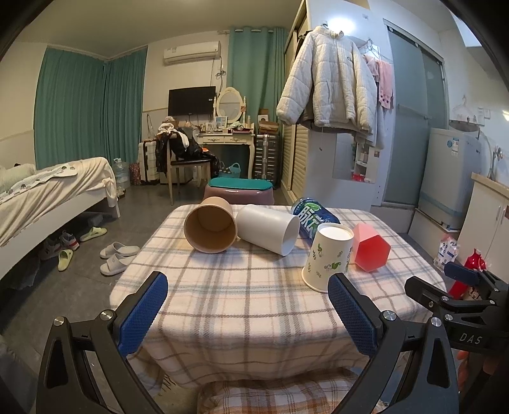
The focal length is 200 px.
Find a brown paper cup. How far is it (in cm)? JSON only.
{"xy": [209, 226], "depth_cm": 38.5}
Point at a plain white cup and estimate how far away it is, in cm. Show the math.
Pixel: (271, 229)
Edge pixels: (259, 246), (273, 209)
Size in pixels = √((273 - 259)² + (246 - 209)²) = 40 px
Real size ≈ 6.7 cm
Depth = focal length · real size / size in pixels = 200 · 6.7 / 40 = 33.5 cm
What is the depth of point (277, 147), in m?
2.343
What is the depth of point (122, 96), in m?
2.464
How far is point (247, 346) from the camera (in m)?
0.192
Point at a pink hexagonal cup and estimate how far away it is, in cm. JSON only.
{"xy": [370, 252], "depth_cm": 27.4}
